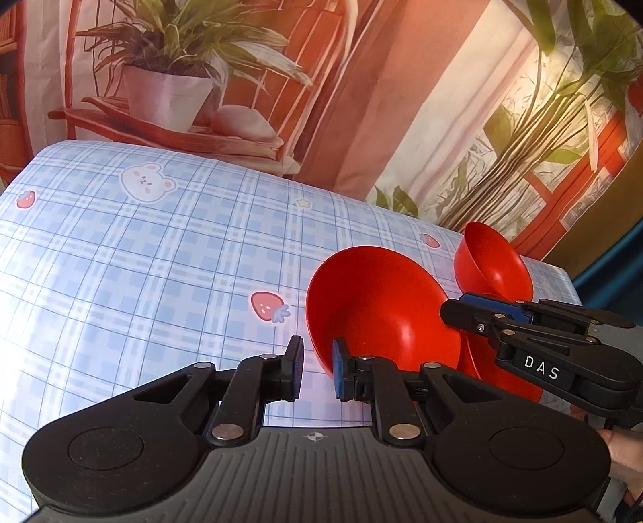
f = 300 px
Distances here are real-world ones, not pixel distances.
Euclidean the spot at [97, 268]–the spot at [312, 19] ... 31 centimeters
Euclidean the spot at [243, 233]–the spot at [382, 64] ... 25 centimeters
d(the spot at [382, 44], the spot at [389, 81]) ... 5 centimeters
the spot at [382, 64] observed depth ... 28 centimeters
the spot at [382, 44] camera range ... 25 centimeters
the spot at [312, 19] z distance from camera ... 24 centimeters
